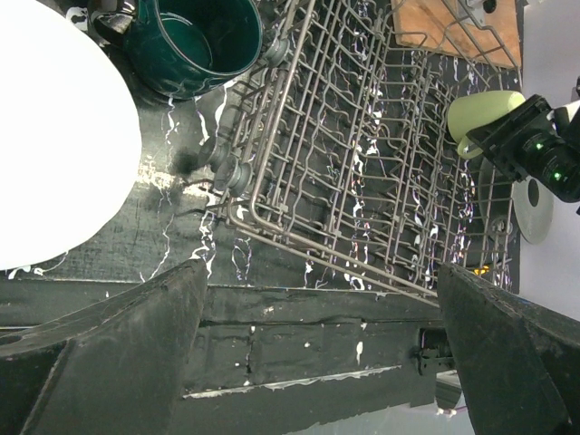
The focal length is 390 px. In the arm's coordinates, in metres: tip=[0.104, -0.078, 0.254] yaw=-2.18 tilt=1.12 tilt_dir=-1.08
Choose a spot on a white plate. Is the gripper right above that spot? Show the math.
White plate: pixel (46, 135)
Where the gripper would land: (125, 253)
Error right in the picture ≈ -0.061 m
Error up in the picture ≈ 0.087 m
Picture right, in the arm's axes = (cos(yaw), sin(yaw)) = (cos(-2.18), sin(-2.18)) = (-0.572, -0.820)
Picture up, in the arm's axes = (-sin(yaw), cos(yaw)) = (0.820, -0.572)
Move = error right × picture right + error up × picture up = -0.061 × (-0.572, -0.820) + 0.087 × (0.820, -0.572) = (0.106, 0.000) m
New position = tip + move = (0.104, -0.078) + (0.106, 0.000) = (0.210, -0.078) m
Length of the move = √(0.106² + 0.000²) = 0.106 m
Lined up (within 0.02 m)? 0.106 ≥ 0.02, so no
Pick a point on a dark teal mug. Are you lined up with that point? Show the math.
Dark teal mug: pixel (190, 40)
Where the gripper would land: (125, 253)
Error right in the picture ≈ 0.047 m
Error up in the picture ≈ 0.197 m
Picture right, in the arm's axes = (cos(yaw), sin(yaw)) = (cos(-2.18), sin(-2.18)) = (-0.572, -0.820)
Picture up, in the arm's axes = (-sin(yaw), cos(yaw)) = (0.820, -0.572)
Move = error right × picture right + error up × picture up = 0.047 × (-0.572, -0.820) + 0.197 × (0.820, -0.572) = (0.135, -0.151) m
New position = tip + move = (0.104, -0.078) + (0.135, -0.151) = (0.239, -0.229) m
Length of the move = √(0.135² + (-0.151)²) = 0.203 m
Lined up (within 0.02 m)? 0.203 ≥ 0.02, so no
